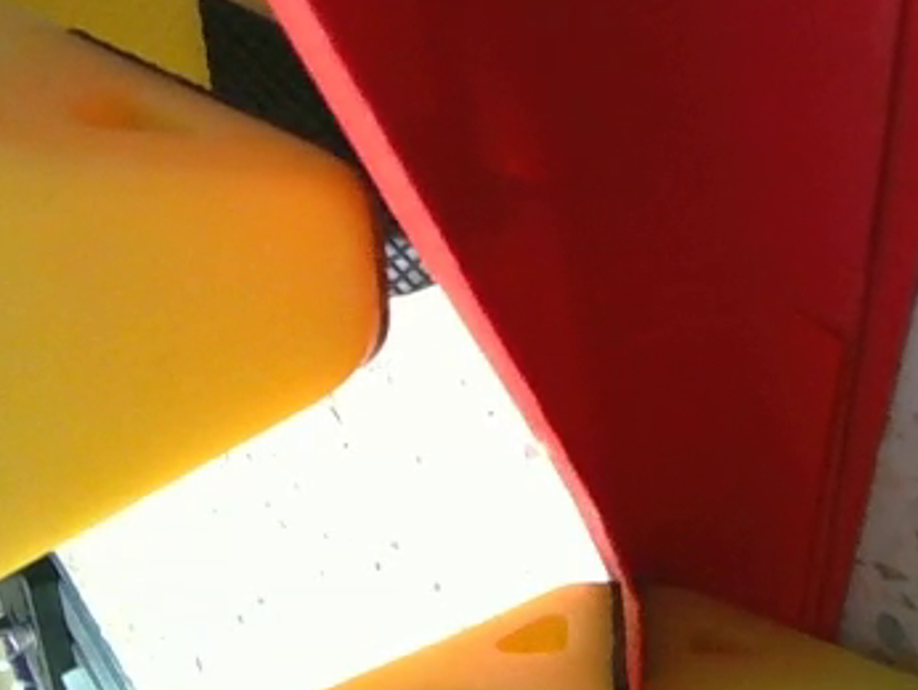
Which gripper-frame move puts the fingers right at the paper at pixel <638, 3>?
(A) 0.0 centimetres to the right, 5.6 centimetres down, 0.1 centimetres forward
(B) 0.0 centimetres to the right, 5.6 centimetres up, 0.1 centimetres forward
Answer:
(B) 0.0 centimetres to the right, 5.6 centimetres up, 0.1 centimetres forward
